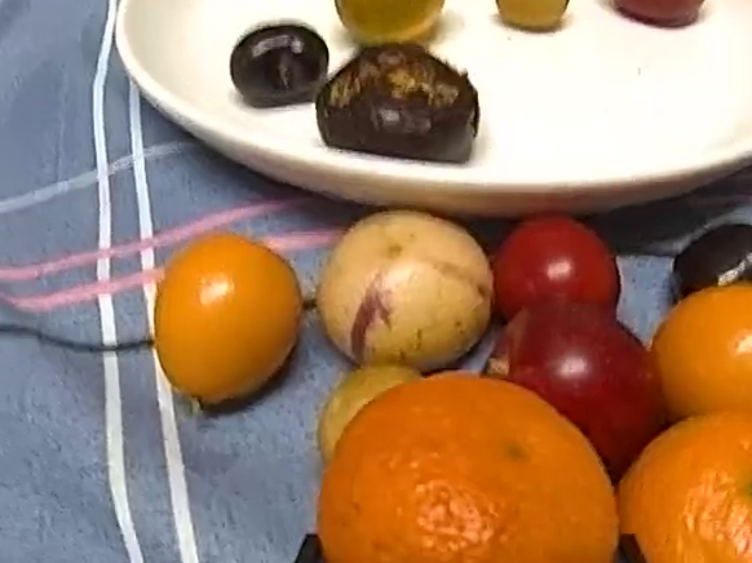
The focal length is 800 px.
**From this vantage point, how far off is the red apple at pixel [564, 350] in centimetres? Return JSON.**
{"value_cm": 15.5}

**What's the depth of the small orange fruit at pixel [225, 320] in this frame in centimetres? Return JSON.**
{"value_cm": 16.8}

**narrower than 6 centimetres, the small orange fruit at pixel [225, 320]? Return JSON.**
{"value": true}

**Estimate the true distance between the red apple at pixel [564, 350] and the white oval plate at pixel [606, 111]. In centimetres, please. Return JSON.**
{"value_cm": 13.0}

